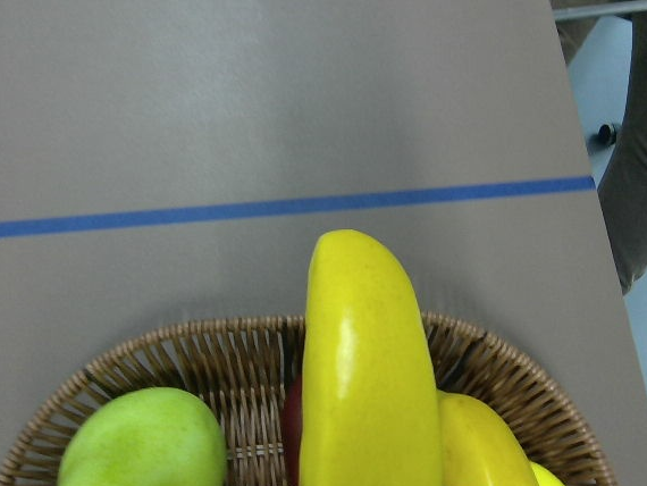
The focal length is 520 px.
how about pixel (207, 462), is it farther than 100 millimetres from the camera Yes
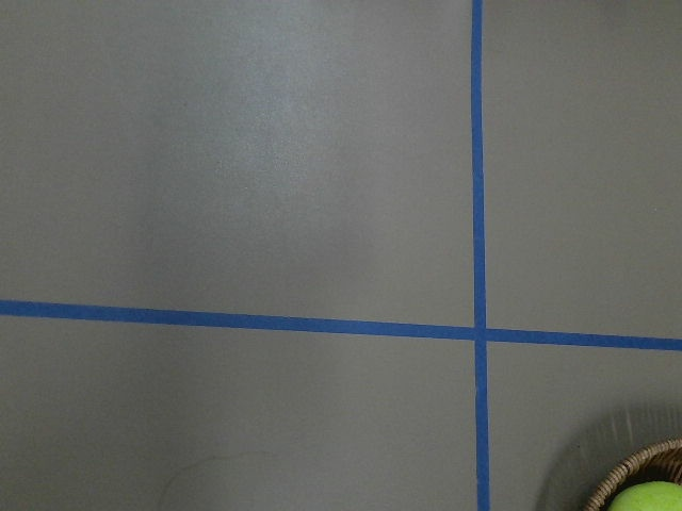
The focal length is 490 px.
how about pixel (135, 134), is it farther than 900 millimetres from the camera No
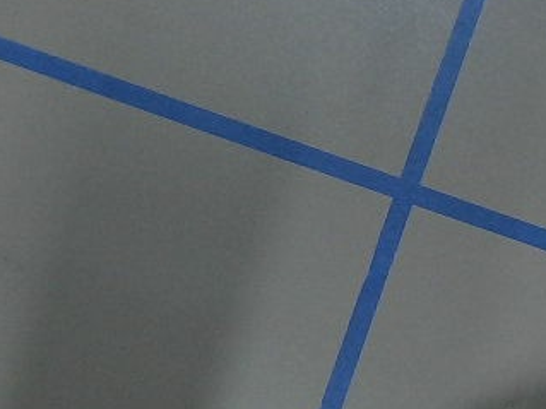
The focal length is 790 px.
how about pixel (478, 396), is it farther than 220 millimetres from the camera Yes
